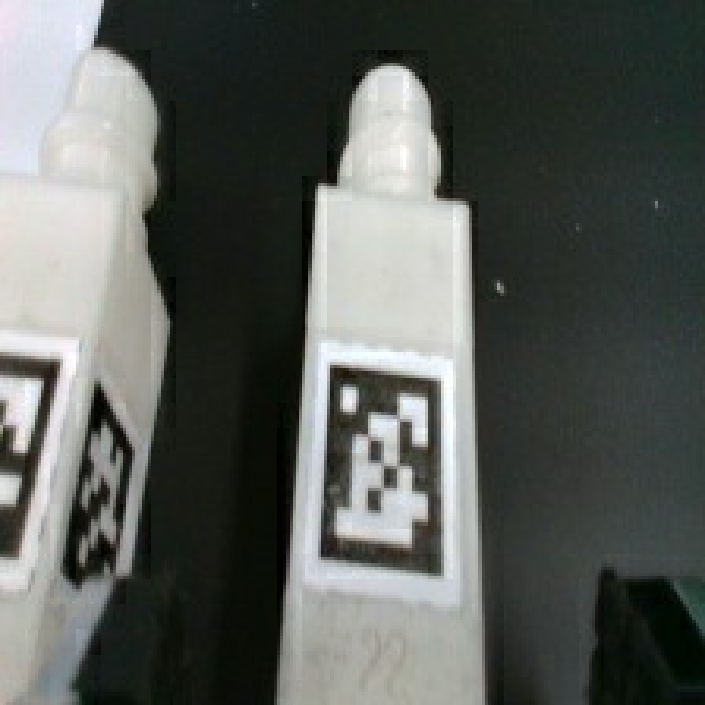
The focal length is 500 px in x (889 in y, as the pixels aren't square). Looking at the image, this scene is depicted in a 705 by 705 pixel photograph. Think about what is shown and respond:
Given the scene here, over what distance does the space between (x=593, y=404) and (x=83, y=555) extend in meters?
0.110

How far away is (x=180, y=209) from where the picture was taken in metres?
0.132

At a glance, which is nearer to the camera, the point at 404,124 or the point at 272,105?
the point at 404,124

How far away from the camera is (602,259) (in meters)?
0.132

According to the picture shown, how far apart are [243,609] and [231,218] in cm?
5.8

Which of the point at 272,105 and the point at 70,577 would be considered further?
the point at 272,105

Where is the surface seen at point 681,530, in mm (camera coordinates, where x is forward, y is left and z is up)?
(112, -73, -23)

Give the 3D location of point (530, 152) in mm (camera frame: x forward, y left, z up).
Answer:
(141, -49, 31)

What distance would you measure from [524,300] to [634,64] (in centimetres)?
6.4

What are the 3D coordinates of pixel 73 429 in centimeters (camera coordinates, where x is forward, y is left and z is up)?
(8.4, 4.8, -0.8)

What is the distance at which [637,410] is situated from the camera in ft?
0.395

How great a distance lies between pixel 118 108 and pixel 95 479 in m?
0.049

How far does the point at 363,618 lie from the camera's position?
0.246 ft

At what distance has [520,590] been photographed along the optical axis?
0.107 meters

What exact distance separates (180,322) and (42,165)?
34mm

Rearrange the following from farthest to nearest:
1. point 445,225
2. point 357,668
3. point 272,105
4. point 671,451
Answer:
point 272,105
point 671,451
point 445,225
point 357,668

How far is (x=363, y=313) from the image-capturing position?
0.297 ft

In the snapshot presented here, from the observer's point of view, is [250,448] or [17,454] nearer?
[17,454]

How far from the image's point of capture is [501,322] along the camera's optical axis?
0.126 meters

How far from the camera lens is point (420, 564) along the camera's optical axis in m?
0.078

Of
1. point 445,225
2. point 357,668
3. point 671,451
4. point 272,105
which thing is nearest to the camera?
point 357,668

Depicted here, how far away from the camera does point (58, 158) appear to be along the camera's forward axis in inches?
4.14

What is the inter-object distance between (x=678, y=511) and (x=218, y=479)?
0.104 meters
